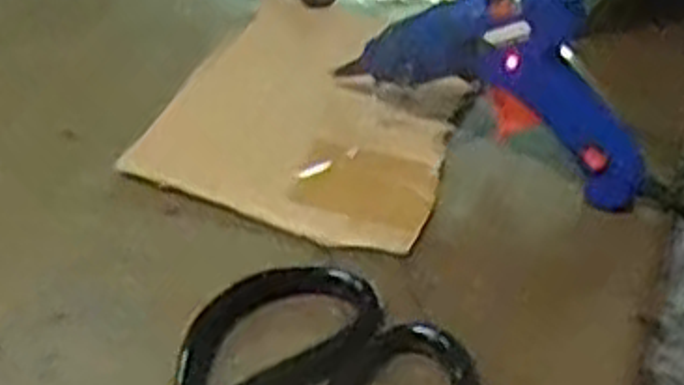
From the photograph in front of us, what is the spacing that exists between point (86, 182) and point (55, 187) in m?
0.01

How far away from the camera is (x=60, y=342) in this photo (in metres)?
0.41

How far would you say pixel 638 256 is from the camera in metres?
0.47

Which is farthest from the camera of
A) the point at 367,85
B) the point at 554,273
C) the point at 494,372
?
the point at 367,85

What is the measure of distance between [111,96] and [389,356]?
0.640ft

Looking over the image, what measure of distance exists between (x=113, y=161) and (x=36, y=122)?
0.05 metres

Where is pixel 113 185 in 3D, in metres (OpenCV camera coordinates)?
(-0.095, -0.003, 0.471)

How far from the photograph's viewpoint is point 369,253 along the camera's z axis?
45.2 centimetres

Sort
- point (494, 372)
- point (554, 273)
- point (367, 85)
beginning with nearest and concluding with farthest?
point (494, 372) < point (554, 273) < point (367, 85)

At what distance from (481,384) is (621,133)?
0.14 m

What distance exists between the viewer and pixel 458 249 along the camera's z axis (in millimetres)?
465

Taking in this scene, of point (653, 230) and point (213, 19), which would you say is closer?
point (653, 230)

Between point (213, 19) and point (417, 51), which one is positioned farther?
point (213, 19)

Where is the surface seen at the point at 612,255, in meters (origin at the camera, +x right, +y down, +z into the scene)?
(0.112, 0.026, 0.470)

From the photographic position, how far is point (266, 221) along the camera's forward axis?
460 mm

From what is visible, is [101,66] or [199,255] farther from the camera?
[101,66]

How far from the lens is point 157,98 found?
0.52 meters

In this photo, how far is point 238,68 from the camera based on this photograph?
53.7cm

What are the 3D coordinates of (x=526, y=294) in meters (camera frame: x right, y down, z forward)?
(0.073, 0.040, 0.448)

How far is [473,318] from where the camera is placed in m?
0.43

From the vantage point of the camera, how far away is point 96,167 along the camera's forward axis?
0.48 metres

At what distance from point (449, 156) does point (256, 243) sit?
4.06 inches

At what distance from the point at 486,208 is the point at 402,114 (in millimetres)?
64
